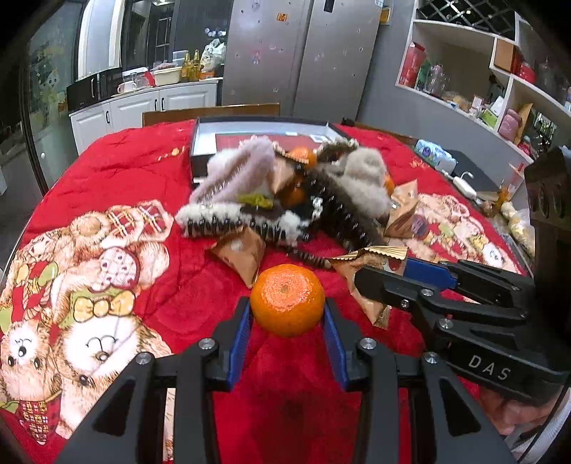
Question: camera to the red cartoon-print cloth at (107, 250) distance pls
(in centimeters) Use a full sentence.
Answer: The red cartoon-print cloth at (107, 250) has a depth from the camera of 17 centimetres.

Question: Can you tell if the orange tangerine at (288, 304) is more than 20 centimetres away from the camera? Answer yes or no.
Answer: no

Question: Going by depth from the camera, is the spot at pixel (306, 366) the nearer one relative to the dark open box at (263, 129)? Answer yes or no.
Answer: yes

Question: Find the depth of the spot at pixel (198, 223). (in centimeters) Use a full sentence.
Answer: The estimated depth of the spot at pixel (198, 223) from the camera is 20 centimetres.

Question: Which one's further back, the spot at pixel (436, 246) or the spot at pixel (434, 103)? Use a full sentence.
Answer: Between the spot at pixel (436, 246) and the spot at pixel (434, 103), the more distant from the lens is the spot at pixel (434, 103).

Question: How long would a straight line from the dark open box at (263, 129) to the orange tangerine at (288, 304) be, in centimeters? Use a full sentence.
Answer: The estimated distance from the orange tangerine at (288, 304) to the dark open box at (263, 129) is 44 centimetres.

Question: Need depth of the spot at pixel (330, 390) from the camera. (in centimeters) Use a full sentence.
Answer: The spot at pixel (330, 390) appears at a camera distance of 13 centimetres.

